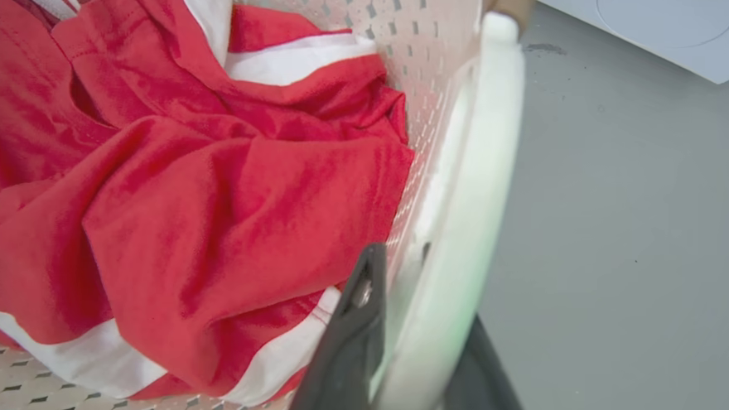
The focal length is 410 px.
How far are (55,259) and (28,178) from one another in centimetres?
5.1

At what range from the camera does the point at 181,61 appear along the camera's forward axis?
209 millimetres

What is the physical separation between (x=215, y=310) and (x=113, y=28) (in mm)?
149

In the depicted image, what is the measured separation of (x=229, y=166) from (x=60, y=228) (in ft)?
0.25

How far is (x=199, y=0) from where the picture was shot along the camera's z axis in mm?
213

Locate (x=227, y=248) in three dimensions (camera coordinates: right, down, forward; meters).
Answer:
(-0.061, 0.019, 0.185)

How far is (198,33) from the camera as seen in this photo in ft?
0.68

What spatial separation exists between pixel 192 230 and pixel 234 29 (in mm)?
114

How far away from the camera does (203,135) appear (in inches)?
7.83

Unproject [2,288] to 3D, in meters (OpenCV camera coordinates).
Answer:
(-0.160, 0.037, 0.184)

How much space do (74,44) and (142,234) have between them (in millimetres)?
108

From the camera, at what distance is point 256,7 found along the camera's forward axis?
226 millimetres

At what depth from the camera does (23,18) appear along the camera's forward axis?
213mm

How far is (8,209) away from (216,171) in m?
0.10

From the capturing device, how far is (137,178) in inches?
7.49

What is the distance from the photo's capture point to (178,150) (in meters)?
0.20

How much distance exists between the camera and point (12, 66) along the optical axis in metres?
0.21

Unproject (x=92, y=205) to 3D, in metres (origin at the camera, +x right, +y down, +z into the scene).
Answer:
(-0.121, 0.000, 0.189)
